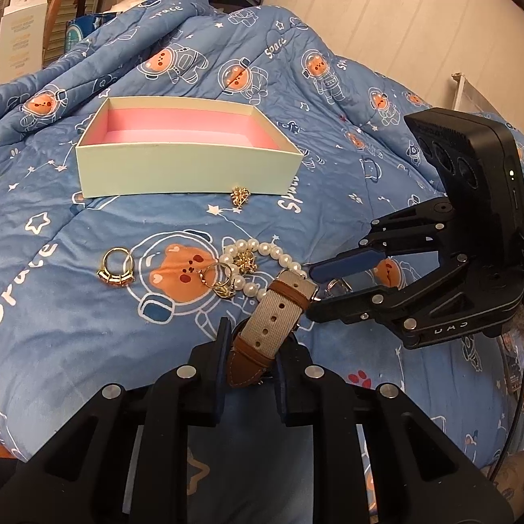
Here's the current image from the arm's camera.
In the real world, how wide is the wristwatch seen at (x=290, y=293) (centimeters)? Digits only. 1.6
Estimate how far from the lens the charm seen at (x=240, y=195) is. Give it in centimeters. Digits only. 22.0
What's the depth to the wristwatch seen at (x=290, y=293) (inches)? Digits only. 3.9
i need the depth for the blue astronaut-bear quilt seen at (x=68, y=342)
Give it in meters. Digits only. 0.100
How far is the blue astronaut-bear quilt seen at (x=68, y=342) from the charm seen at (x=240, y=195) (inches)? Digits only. 7.1
